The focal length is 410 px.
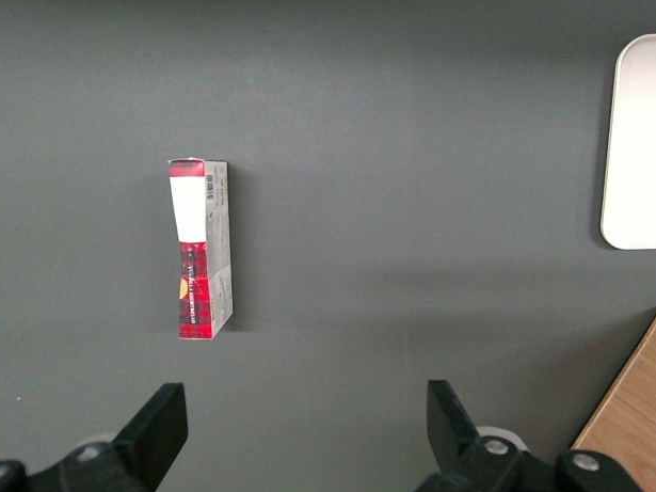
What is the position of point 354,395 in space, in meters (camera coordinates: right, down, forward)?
(0.039, 0.215, 0.591)

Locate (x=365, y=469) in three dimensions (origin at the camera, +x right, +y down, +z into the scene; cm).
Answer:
(5.6, 33.6, 61.4)

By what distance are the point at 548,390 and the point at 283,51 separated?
1.927ft

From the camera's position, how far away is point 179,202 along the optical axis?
0.450m

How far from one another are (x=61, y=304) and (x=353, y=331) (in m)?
0.403

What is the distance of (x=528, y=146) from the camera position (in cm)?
52.6

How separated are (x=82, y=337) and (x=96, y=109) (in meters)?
0.308

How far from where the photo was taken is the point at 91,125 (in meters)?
0.526

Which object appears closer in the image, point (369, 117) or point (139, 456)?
point (139, 456)

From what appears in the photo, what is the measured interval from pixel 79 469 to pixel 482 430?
0.642 meters

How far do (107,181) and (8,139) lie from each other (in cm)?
13.1

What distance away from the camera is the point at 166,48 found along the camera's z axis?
0.511 metres

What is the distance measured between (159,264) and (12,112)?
0.846 ft

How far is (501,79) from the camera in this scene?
0.511m

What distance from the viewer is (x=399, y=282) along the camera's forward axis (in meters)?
0.560

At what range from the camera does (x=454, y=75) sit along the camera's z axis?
511 millimetres

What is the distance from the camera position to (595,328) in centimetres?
56.7

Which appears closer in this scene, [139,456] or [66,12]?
[139,456]

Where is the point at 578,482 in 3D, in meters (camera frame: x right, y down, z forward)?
(0.053, 0.050, 0.085)

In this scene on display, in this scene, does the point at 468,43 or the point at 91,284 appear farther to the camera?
the point at 91,284

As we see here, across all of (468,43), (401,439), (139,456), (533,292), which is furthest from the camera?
(401,439)

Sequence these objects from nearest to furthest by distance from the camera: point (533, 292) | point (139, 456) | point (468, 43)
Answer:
1. point (139, 456)
2. point (468, 43)
3. point (533, 292)

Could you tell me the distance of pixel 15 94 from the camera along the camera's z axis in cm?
52.1
